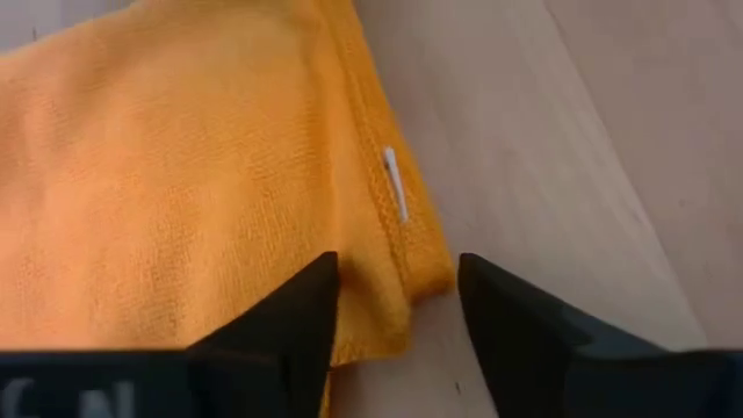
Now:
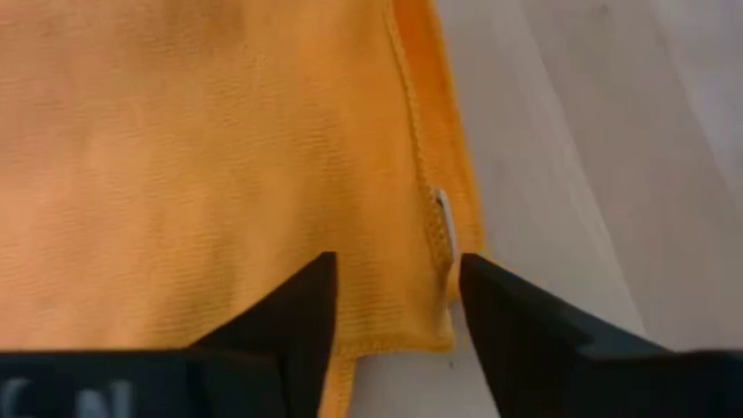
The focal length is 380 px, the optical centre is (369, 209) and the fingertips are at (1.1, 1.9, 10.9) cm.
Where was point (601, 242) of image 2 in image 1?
[639, 234]
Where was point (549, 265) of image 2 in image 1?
[571, 263]
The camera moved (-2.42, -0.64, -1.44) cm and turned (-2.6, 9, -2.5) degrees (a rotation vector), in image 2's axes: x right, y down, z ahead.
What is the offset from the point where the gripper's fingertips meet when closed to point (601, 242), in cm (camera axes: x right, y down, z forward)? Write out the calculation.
Same point in image 1: (639, 234)
Lens distortion: small
Corrected for the turn = (639, 234) rotated by (2.6, -9, 2.5) degrees = (556, 225)
Parallax in x = 556 - 601 = -45 px
Pixels from centre = 556 - 369 = 187 px
Depth = (focal length * move right - pixels from centre * move ahead) / parallax = (380 * (-2.42) - 187 * (-1.44)) / (-45) = (-919.6 - (-269.28)) / (-45) = -650.32 / (-45) = 14.5 cm
Right of the camera ~ 9.0 cm
Down from the camera ~ 1.3 cm
From the fingertips = (right, down, depth) - fingertips = (9.0, 1.3, 14.5) - (1.1, 1.9, 10.9) = (7.9, -0.6, 3.6) cm
Is that point where the fingertips would close? no
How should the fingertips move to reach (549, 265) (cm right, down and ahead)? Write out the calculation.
Same point in image 1: (571, 263)
Lens distortion: small
Corrected for the turn = (571, 263) rotated by (2.6, -9, 2.5) degrees = (497, 249)
Parallax in x = 497 - 549 = -52 px
Pixels from centre = 497 - 369 = 128 px
Depth = (focal length * move right - pixels from centre * move ahead) / parallax = (380 * (-2.42) - 128 * (-1.44)) / (-52) = (-919.6 - (-184.32)) / (-52) = -735.28 / (-52) = 14.1 cm
Right of the camera = (x - centre x) * depth / focal length = (549 - 369) * 14.1 / 380 = 6.7 cm
Down from the camera = (y - centre y) * depth / focal length = (265 - 209) * 14.1 / 380 = 2.1 cm
From the fingertips = (right, down, depth) - fingertips = (6.7, 2.1, 14.1) - (1.1, 1.9, 10.9) = (5.6, 0.2, 3.2) cm
Is that point where the fingertips would close? no
